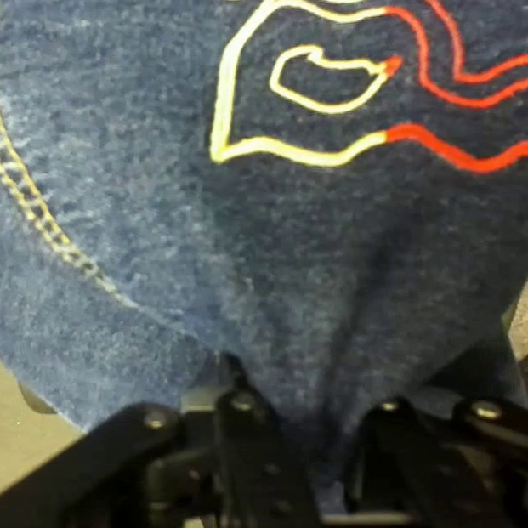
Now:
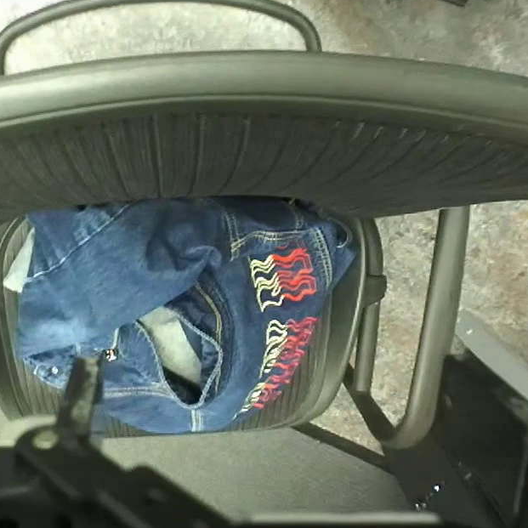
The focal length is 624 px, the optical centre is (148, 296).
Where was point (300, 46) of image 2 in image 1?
out of view
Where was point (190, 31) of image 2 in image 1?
out of view
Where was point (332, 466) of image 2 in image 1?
hidden
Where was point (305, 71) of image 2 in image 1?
out of view
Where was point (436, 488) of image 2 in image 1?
out of view
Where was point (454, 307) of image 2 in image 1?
out of view
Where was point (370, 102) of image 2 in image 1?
out of view
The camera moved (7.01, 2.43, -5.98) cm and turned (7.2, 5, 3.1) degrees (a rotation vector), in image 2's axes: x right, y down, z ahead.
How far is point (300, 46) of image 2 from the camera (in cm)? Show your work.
Match in image 1: out of view, so can't triangulate
Depth by eye ≈ 111.2 cm
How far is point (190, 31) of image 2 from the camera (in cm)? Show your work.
Match in image 1: out of view, so can't triangulate
Depth by eye ≈ 109.9 cm
